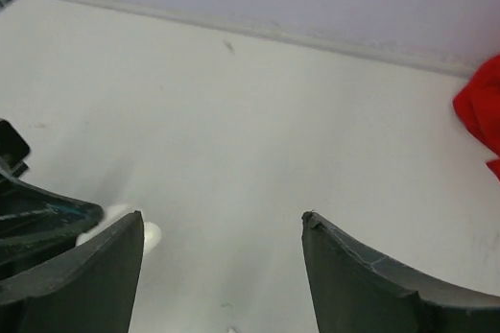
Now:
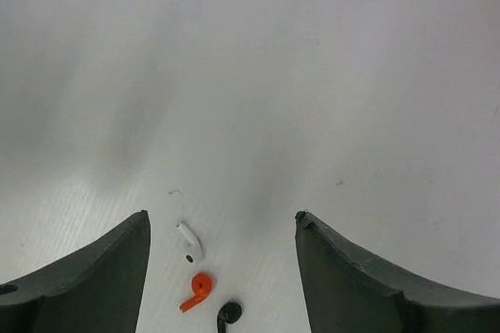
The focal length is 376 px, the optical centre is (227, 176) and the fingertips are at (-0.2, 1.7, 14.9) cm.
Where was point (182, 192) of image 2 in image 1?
[232, 305]
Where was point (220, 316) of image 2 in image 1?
out of view
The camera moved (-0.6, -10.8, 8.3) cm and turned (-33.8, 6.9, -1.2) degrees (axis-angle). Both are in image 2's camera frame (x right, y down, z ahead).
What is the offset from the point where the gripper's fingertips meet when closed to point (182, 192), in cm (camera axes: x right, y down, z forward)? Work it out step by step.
In image 1: (232, 305)
Lens distortion: small
Without the rotation = (232, 305) rotated by (33.8, -6.9, 1.2) degrees = (185, 76)
Disparity in y = 76 - 192 = -116 px
Pixels from centre = 76 - 176 = -100 px
Depth = (focal length · move down - pixels from centre · move ahead) / disparity = (376 · (-10.8) - (-100) · 8.3) / (-116) = (-4060.8 - (-830)) / (-116) = -3230.8 / (-116) = 27.9 cm
Right of the camera = (x - centre x) · depth / focal length = (182 - 227) · 27.9 / 376 = -3.3 cm
Down from the camera = (y - centre y) · depth / focal length = (192 - 176) · 27.9 / 376 = 1.2 cm
From the fingertips = (right, down, depth) - fingertips = (-3.3, 1.2, 27.9) - (-0.2, 1.7, 14.9) = (-3.1, -0.5, 13.0) cm
Between the fingers? no
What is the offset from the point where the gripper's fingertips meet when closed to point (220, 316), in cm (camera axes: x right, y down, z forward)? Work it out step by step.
In image 1: out of view, so can't triangulate
Depth by eye ≈ 27.4 cm
Right of the camera = (x - centre x) · depth / focal length = (220 - 227) · 27.4 / 376 = -0.5 cm
Down from the camera = (y - centre y) · depth / focal length = (316 - 176) · 27.4 / 376 = 10.2 cm
From the fingertips = (right, down, depth) - fingertips = (-0.5, 10.2, 27.4) - (-0.2, 1.7, 14.9) = (-0.3, 8.5, 12.5) cm
Between the fingers? no
